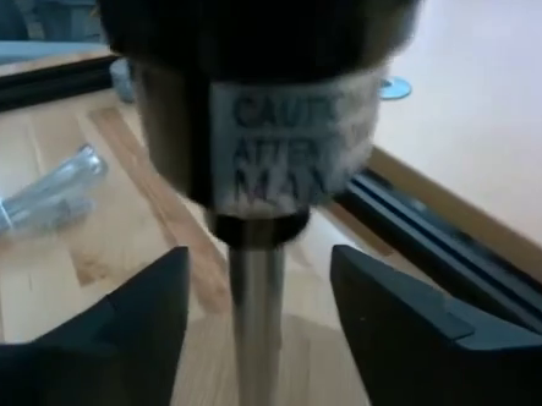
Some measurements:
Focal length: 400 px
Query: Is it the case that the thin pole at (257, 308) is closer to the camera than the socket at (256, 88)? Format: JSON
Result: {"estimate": false}
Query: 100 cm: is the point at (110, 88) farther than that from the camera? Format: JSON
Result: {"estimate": false}
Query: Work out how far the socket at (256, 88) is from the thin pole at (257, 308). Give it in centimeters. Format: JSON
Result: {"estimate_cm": 5}
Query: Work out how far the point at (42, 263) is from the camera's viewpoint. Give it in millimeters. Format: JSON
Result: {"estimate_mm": 255}
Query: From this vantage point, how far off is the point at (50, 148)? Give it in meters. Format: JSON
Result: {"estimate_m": 0.37}
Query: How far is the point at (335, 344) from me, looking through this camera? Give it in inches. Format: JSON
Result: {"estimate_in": 9}
